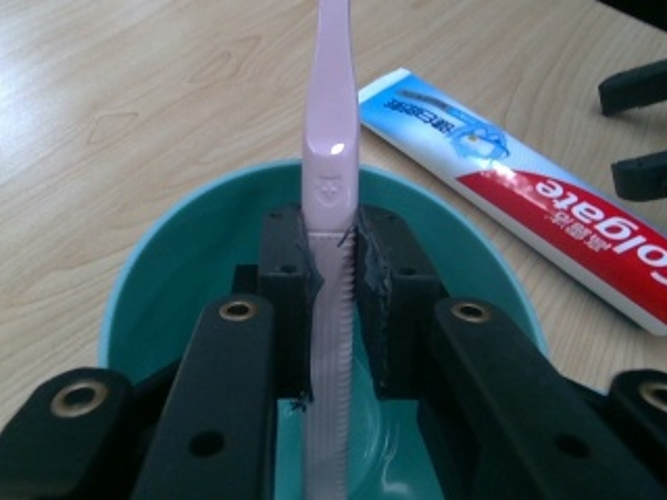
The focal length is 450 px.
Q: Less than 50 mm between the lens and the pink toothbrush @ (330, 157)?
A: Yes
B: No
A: B: No
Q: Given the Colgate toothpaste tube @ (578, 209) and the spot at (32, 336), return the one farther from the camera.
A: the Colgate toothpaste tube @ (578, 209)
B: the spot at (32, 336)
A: A: the Colgate toothpaste tube @ (578, 209)
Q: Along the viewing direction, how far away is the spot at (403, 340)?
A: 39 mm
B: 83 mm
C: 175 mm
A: B: 83 mm
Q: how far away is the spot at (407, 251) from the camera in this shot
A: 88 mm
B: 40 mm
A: A: 88 mm
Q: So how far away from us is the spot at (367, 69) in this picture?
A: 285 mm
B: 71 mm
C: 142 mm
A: A: 285 mm
